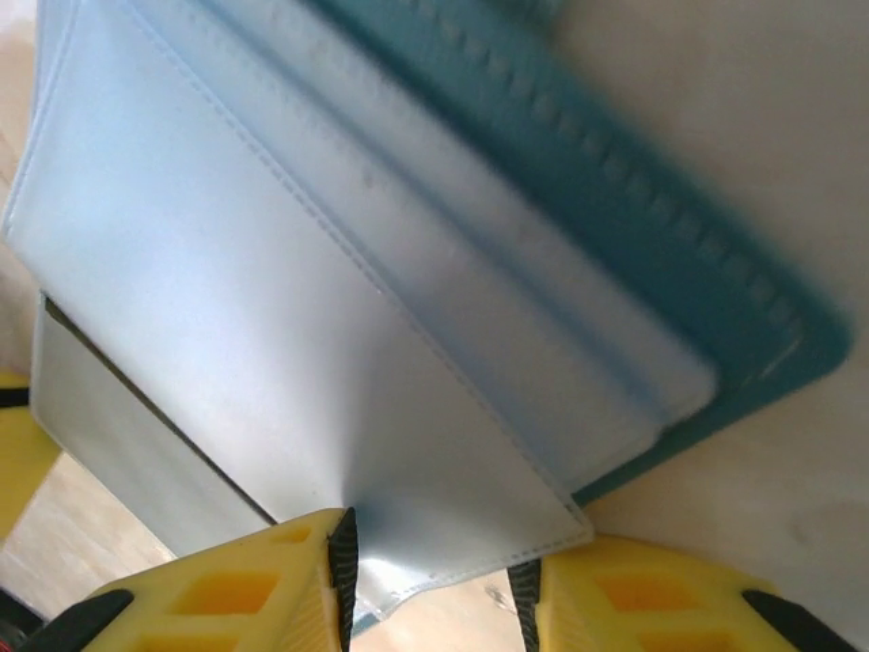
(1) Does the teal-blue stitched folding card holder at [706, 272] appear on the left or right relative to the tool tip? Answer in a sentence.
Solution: Pretty sure it's right.
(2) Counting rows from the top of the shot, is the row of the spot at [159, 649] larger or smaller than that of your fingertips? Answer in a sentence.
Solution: The row number is larger for the spot at [159, 649].
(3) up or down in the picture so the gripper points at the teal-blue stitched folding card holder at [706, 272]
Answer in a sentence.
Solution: The gripper should go up.
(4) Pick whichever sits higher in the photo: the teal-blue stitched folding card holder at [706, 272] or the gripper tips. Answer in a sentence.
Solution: The teal-blue stitched folding card holder at [706, 272] is higher in the photo.
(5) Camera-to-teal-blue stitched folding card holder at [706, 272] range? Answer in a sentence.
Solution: Its depth is about 5.5 centimeters.
